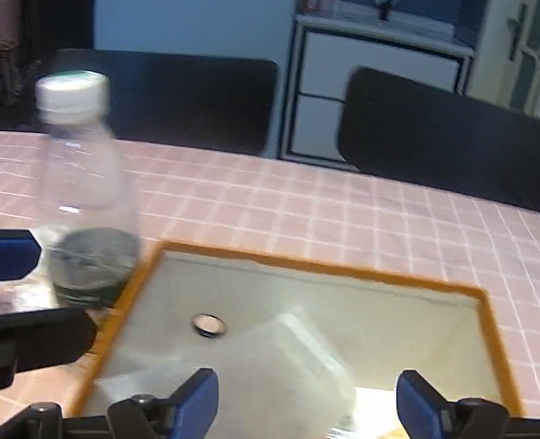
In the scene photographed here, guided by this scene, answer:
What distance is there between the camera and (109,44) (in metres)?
1.929

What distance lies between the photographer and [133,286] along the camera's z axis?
243 millimetres

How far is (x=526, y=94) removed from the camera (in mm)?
1426

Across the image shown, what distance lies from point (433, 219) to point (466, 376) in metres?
0.333

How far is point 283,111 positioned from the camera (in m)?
2.015

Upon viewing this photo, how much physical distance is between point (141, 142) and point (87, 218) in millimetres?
490

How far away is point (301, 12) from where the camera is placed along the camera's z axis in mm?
1910

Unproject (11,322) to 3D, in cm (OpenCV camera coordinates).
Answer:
(-6.7, 2.4, 10.2)

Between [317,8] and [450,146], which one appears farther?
[317,8]

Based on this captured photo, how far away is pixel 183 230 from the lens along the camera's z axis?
1.625 feet

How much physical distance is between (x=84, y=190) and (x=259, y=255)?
11.3 cm

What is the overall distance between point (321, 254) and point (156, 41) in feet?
5.686

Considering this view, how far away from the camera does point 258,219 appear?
52.4 cm

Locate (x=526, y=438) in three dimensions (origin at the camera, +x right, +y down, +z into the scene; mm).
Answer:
(56, 47, 80)

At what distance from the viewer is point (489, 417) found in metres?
0.086

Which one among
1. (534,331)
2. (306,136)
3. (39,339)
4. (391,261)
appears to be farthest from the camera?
(306,136)

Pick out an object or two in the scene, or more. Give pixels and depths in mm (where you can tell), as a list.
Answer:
- orange-rimmed fabric bin (493, 335): 239 mm
- clear plastic bottle (85, 200)
- white mesh pouch (280, 402)

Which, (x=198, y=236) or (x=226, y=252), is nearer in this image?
(x=226, y=252)
